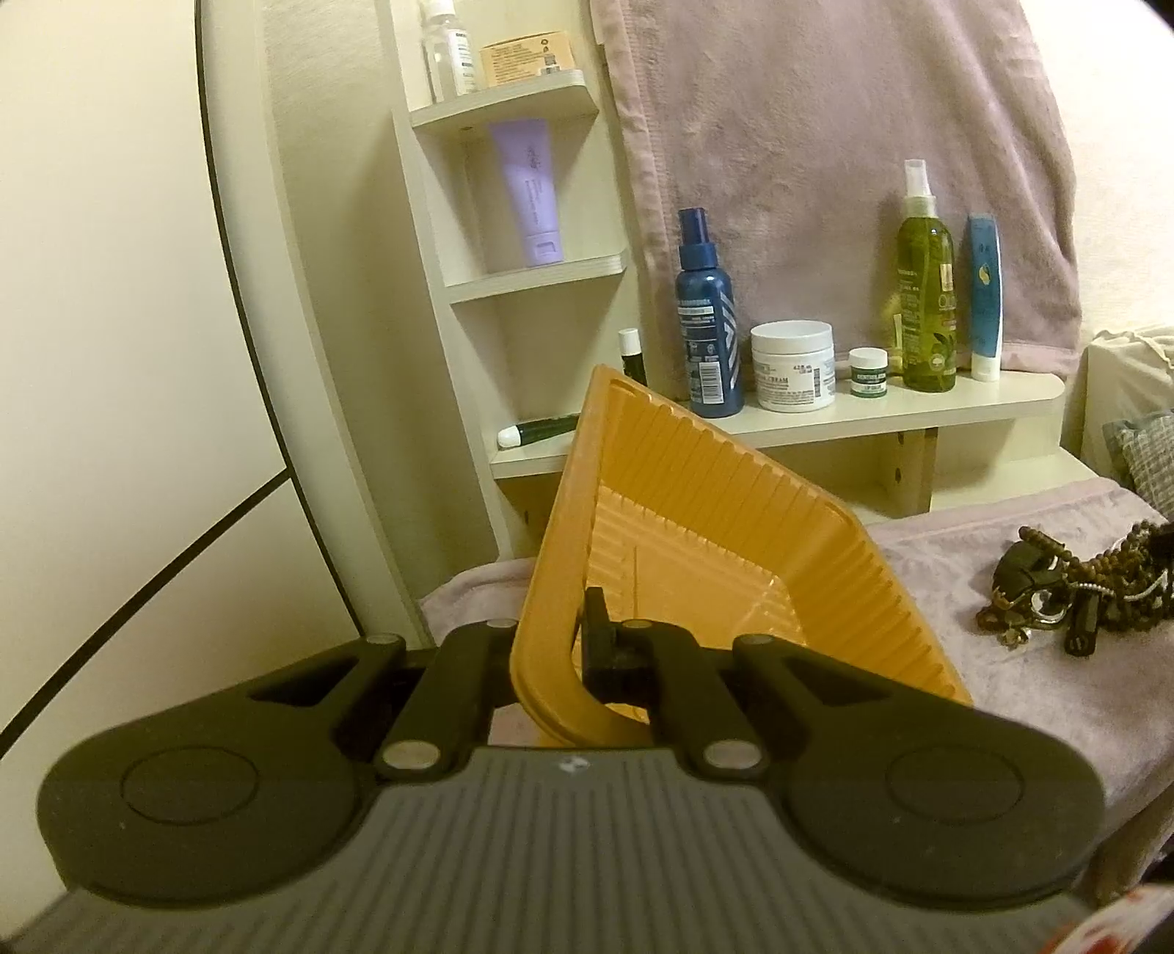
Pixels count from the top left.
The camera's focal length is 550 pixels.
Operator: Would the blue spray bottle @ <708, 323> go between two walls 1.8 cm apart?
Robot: no
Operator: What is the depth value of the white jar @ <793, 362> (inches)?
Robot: 14 in
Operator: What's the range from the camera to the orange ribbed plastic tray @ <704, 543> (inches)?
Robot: 14 in
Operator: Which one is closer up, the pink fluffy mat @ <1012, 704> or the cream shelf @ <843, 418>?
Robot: the pink fluffy mat
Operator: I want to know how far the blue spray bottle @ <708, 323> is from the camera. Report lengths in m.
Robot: 0.37 m
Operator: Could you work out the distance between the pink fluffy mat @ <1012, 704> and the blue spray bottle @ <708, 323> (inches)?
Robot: 13 in
